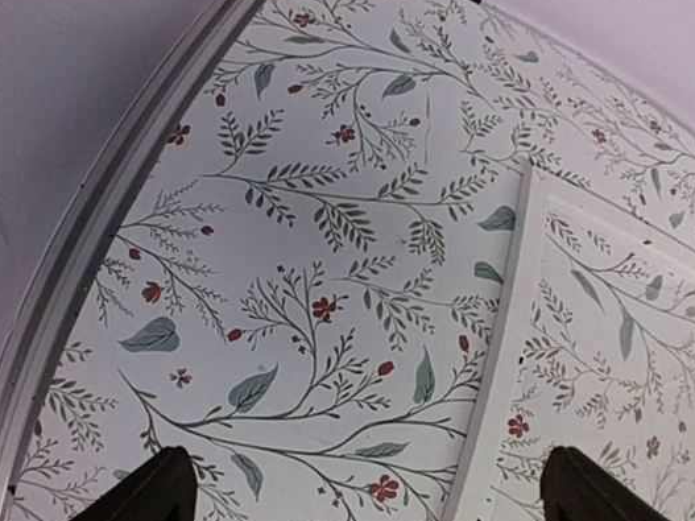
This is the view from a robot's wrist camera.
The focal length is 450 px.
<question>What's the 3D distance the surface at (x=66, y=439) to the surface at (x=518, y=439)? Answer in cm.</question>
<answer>26.3</answer>
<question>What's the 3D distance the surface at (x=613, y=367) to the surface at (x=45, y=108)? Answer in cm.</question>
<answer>40.5</answer>
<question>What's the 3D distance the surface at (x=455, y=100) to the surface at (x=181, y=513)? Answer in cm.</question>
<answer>30.5</answer>
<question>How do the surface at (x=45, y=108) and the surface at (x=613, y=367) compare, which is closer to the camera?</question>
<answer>surface at (x=45, y=108)</answer>
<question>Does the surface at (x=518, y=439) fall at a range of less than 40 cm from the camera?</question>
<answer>Yes</answer>
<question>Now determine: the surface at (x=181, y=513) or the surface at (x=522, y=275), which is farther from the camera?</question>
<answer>surface at (x=522, y=275)</answer>
